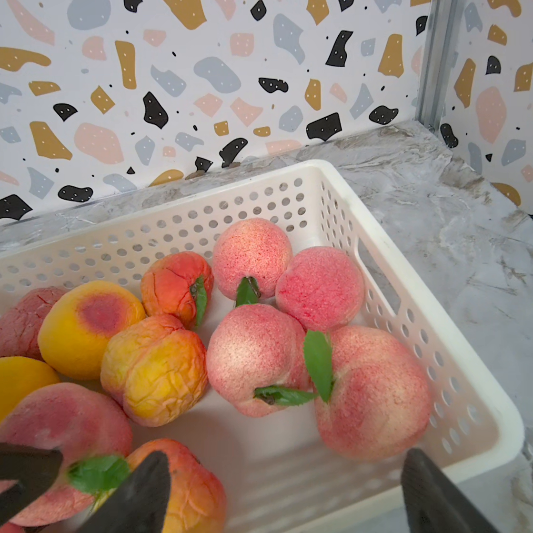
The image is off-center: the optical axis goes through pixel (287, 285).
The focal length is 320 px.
In cm, how far is the pink-red peach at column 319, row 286 from the fingertips along x, y and z, given camera axes x forward, y left, z up? Positive values mean it lies in that axis's positive direction from the fingertips.
Answer: (13.3, -2.3, 4.9)
Vector, fingertips to the green leaf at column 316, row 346, camera axes x forward, y left, z up, cm.
Answer: (8.1, -1.6, 1.9)
